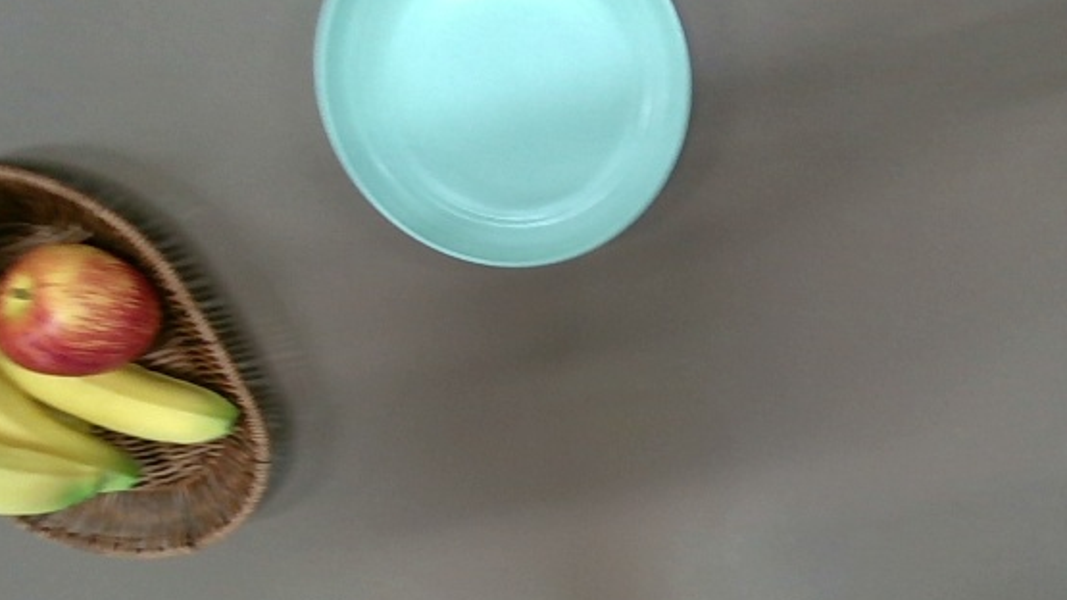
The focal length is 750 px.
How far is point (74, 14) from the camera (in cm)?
39.4
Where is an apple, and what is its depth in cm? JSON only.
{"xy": [72, 308], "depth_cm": 39.4}
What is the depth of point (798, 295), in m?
0.49
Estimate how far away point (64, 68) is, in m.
0.41
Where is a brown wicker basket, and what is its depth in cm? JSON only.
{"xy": [187, 470], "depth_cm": 52.0}
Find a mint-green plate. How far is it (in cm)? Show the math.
Position in the image: (500, 74)
Edge pixels: (314, 75), (691, 75)
Size in the image = 691 - 314 = 377 px
True size: about 20.0 cm
Depth = focal length * true size / size in the image = 750 * 20.0 / 377 = 39.8 cm
